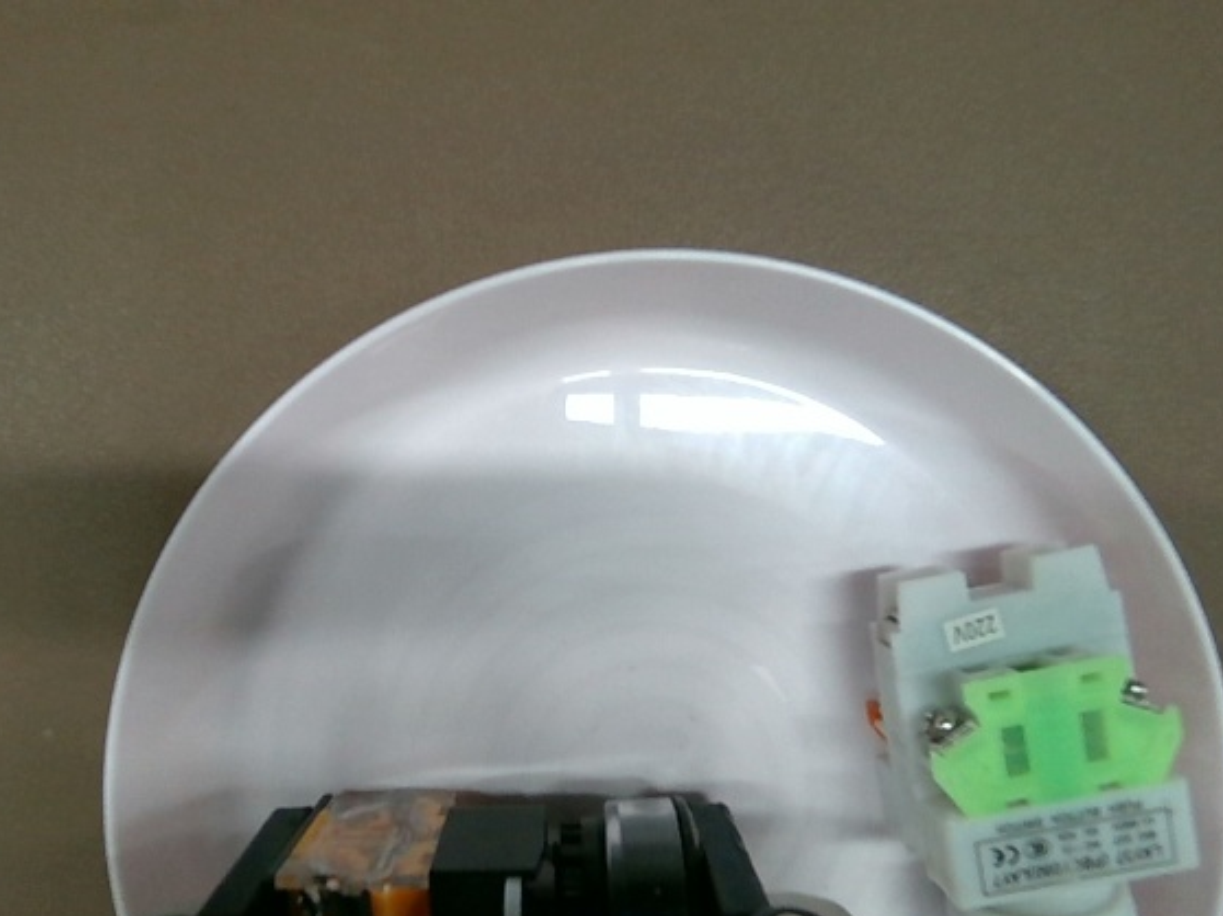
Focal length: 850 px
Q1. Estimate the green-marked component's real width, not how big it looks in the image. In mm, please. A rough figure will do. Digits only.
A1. 20

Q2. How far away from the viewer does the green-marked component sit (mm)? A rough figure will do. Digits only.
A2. 126

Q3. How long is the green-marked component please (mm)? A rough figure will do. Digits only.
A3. 36

